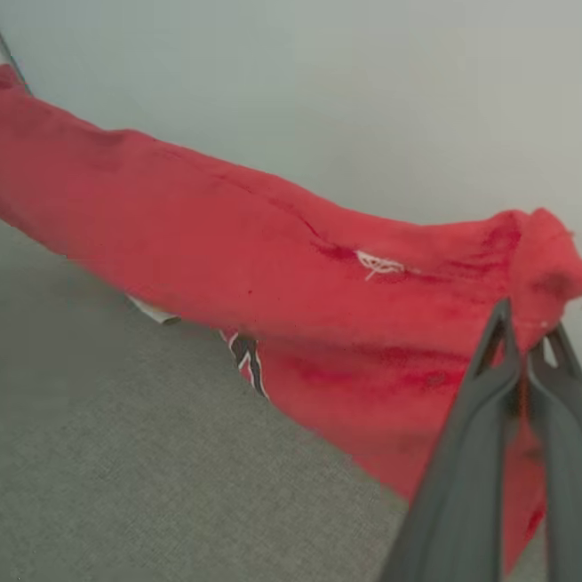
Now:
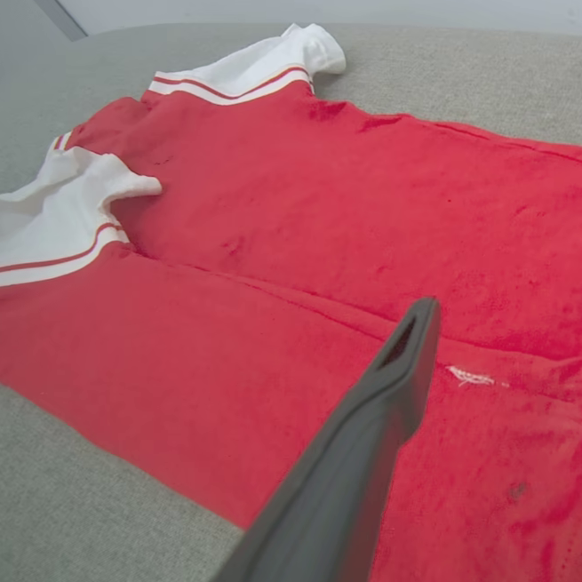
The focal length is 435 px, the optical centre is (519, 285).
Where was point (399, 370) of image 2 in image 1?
on the gripper
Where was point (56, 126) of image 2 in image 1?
out of view
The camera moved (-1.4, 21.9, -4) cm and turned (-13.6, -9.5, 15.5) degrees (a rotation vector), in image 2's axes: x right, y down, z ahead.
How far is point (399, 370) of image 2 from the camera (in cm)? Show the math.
Same point in image 1: it moves with the camera, so can't triangulate
Depth ≈ 8.2 cm
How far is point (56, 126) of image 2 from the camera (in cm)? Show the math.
Same point in image 1: out of view, so can't triangulate
Depth ≈ 34.6 cm
